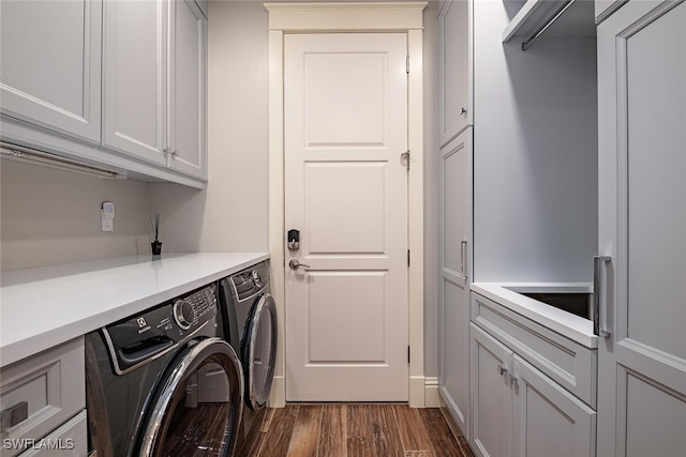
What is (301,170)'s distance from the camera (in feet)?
7.06

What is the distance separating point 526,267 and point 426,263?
0.70 m

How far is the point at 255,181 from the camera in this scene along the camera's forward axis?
2.21 m

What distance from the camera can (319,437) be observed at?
181 centimetres

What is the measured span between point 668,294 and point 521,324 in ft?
1.65

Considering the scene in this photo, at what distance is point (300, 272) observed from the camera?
2.16 meters

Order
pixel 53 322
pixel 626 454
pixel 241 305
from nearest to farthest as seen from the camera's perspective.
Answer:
pixel 53 322
pixel 626 454
pixel 241 305

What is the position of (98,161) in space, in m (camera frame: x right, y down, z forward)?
(-0.85, -0.23, 1.22)

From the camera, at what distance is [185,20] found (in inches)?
73.3

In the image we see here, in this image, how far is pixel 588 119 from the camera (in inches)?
58.9

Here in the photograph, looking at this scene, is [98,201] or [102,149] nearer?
[102,149]

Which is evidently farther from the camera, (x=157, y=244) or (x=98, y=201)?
(x=157, y=244)

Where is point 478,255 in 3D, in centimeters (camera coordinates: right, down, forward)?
(61, 12, 156)

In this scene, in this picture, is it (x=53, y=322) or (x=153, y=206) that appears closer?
(x=53, y=322)

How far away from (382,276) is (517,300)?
3.26ft

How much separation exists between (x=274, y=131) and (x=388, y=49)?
86cm

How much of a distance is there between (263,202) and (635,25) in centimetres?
186

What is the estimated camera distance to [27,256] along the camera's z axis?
1.29 metres

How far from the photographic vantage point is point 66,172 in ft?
4.82

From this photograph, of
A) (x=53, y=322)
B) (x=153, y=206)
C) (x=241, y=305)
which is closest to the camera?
(x=53, y=322)

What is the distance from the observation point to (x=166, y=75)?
164 cm

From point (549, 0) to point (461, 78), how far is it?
486mm

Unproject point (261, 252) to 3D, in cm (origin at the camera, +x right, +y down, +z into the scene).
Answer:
(-51, 15, 219)
